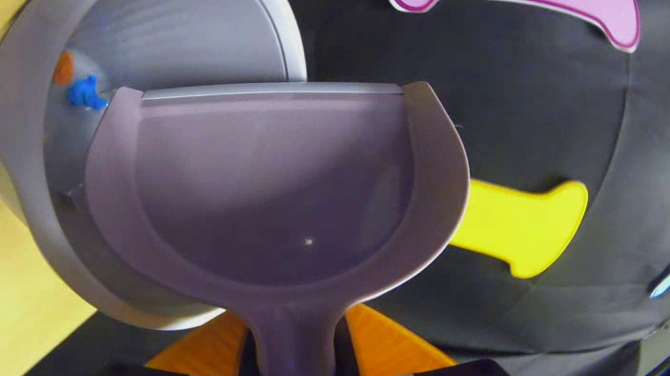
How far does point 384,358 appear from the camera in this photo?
9.1 cm

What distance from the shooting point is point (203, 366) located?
8.0 centimetres

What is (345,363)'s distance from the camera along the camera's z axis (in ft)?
0.295

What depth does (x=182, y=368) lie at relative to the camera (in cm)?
7.6

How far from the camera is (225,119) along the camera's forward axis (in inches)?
6.90
